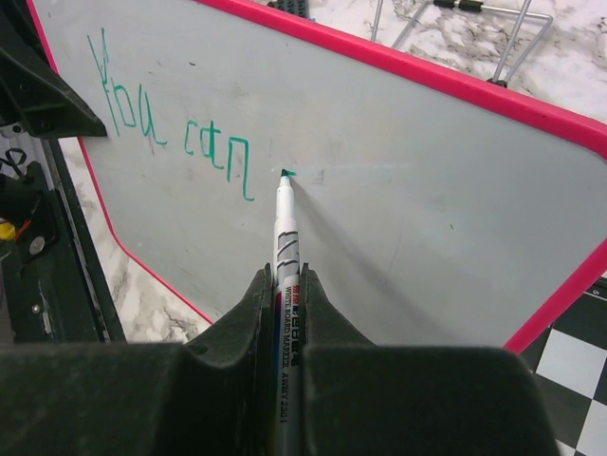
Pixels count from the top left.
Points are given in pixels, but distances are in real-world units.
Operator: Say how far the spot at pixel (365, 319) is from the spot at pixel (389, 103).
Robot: Around 0.122m, point to point.
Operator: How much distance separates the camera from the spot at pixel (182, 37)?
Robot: Approximately 0.182m.
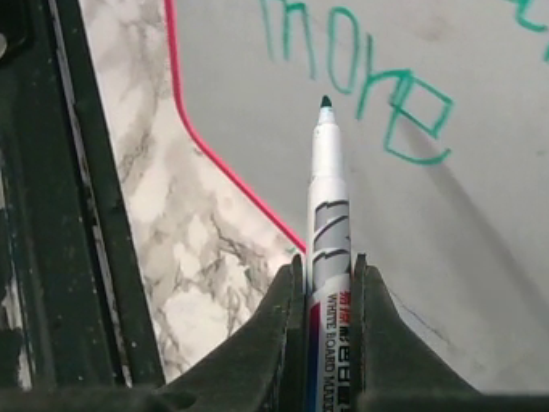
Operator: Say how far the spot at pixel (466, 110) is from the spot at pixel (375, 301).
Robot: Around 0.099m, point to point.
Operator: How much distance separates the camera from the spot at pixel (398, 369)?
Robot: Approximately 0.089m.
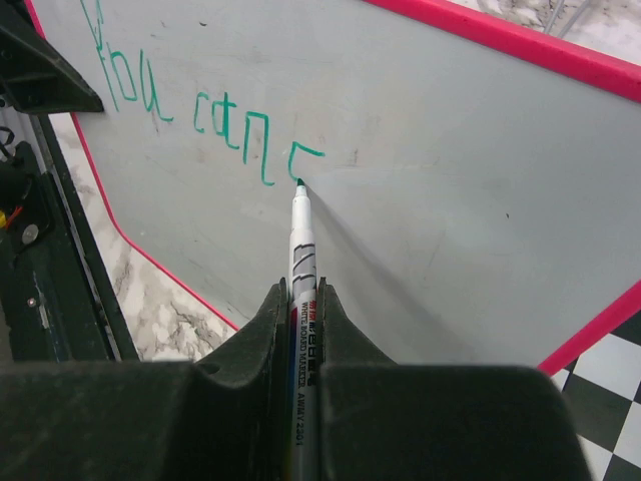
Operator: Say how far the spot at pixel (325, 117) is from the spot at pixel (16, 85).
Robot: Around 0.257m, point to point.
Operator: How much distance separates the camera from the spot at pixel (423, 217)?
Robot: Approximately 0.155m.
